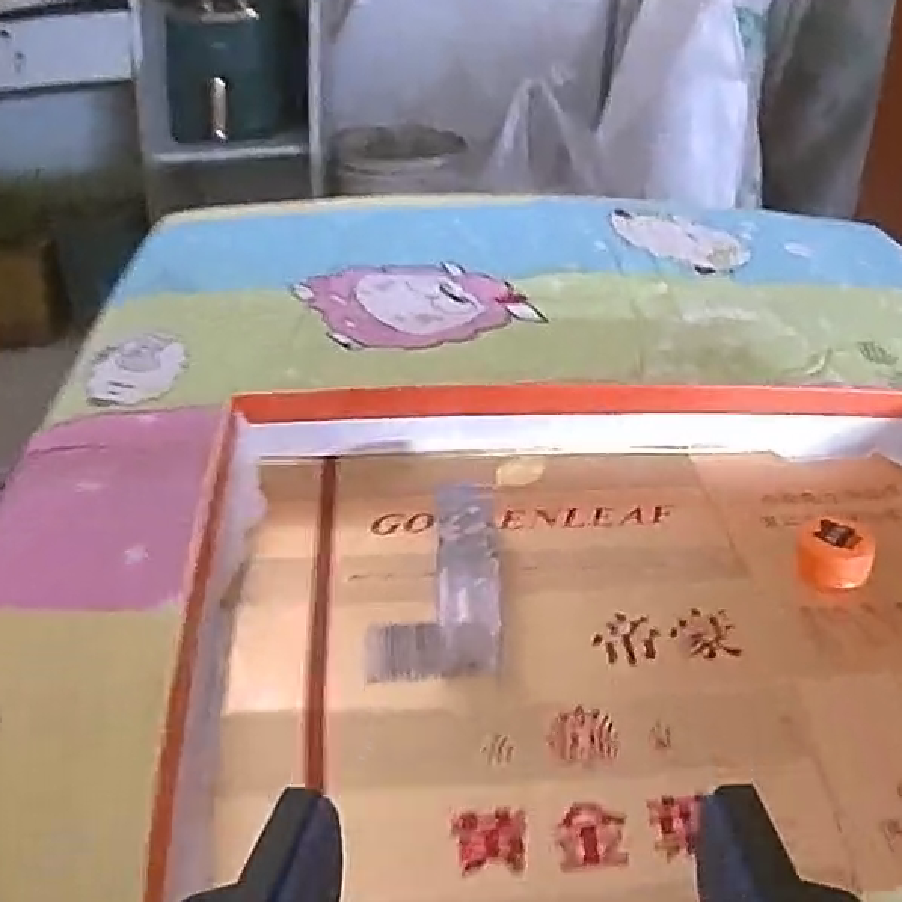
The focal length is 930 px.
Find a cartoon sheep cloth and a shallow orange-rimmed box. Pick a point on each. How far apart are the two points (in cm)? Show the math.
Cartoon sheep cloth: at (386, 308), depth ≈ 47.3 cm
Shallow orange-rimmed box: at (513, 846), depth ≈ 24.1 cm
Offset in the image plane ≈ 22.4 cm
Depth offset = 47.3 - 24.1 = 23.2 cm
Total distance = √(offset in the image plane² + depth offset²) = √(22.4² + 23.2²) = 32.2 cm
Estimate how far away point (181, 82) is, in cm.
146.1
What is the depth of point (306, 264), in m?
0.516
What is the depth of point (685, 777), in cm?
26.0
